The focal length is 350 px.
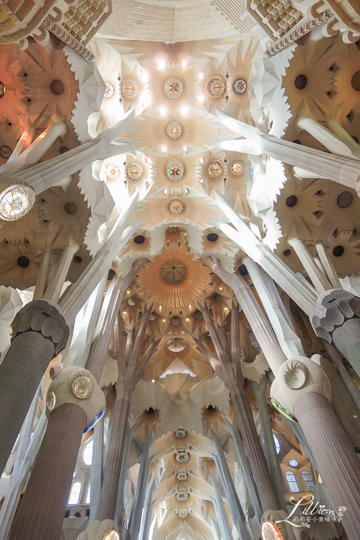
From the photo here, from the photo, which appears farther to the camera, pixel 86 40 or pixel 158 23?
pixel 158 23

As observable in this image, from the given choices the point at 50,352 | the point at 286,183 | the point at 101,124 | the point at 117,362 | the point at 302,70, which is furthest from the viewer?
the point at 117,362

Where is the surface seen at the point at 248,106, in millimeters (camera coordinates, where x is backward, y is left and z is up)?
(-11844, -2319, 5544)

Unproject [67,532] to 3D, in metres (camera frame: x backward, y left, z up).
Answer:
(-14.38, 4.66, -10.83)

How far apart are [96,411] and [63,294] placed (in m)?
2.62

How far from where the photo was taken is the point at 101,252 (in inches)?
383

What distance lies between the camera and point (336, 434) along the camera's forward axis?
645cm

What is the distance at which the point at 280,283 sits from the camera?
29.3 ft

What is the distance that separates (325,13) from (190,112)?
21.4ft

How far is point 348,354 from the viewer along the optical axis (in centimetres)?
650

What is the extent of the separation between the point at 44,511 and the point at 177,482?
18011 mm

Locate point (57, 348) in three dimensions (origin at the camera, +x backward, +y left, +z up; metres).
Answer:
(-6.45, 2.27, -1.46)

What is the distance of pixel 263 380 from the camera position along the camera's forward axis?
1505 cm

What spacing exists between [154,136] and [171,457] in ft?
56.0

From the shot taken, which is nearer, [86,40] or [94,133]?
[86,40]

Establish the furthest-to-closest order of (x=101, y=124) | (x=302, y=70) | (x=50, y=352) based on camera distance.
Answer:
(x=101, y=124), (x=302, y=70), (x=50, y=352)

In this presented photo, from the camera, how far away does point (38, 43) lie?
22.3 feet

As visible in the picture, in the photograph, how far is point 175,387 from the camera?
18.6m

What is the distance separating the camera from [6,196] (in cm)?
548

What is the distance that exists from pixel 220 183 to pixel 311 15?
7.01 m

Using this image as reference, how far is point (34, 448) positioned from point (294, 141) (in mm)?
12293

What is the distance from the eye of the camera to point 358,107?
330 inches
